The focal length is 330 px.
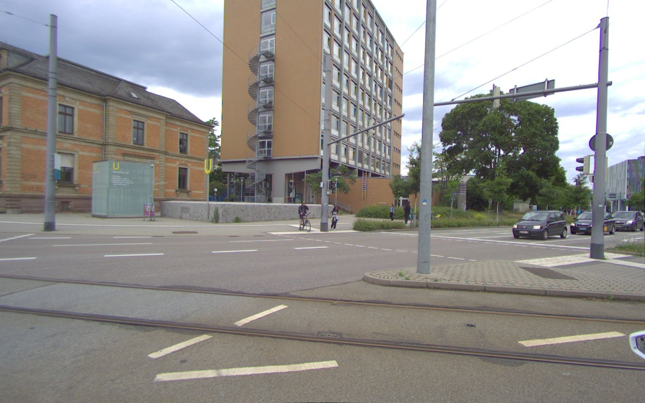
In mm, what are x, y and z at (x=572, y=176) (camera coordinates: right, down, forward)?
(34664, -3636, 46288)

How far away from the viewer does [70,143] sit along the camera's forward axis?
98.0ft

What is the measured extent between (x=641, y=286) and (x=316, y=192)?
144ft

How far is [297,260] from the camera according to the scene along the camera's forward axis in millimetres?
8703

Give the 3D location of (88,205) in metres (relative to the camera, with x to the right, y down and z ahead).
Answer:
(-22.32, 0.12, 31.19)

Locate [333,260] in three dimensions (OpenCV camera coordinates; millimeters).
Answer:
(217, 1442, 8745)

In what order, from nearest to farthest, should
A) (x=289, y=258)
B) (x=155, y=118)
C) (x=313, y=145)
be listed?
(x=289, y=258), (x=155, y=118), (x=313, y=145)

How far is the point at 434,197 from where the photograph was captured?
57.0m

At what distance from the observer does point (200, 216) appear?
24.5 meters

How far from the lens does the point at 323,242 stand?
535 inches

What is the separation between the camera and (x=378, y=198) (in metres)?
46.0

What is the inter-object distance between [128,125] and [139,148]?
242 centimetres

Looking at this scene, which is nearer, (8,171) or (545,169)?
(8,171)

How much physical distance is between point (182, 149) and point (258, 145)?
1205 centimetres

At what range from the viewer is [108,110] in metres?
31.9

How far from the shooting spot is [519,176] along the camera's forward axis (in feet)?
154

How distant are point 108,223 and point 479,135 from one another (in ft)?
168

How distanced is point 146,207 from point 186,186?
59.9 feet

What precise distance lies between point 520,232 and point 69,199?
117 ft

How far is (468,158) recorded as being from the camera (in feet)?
192

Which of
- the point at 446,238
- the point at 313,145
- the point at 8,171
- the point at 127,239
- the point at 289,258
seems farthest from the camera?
the point at 313,145

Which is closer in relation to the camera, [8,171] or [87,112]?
[8,171]
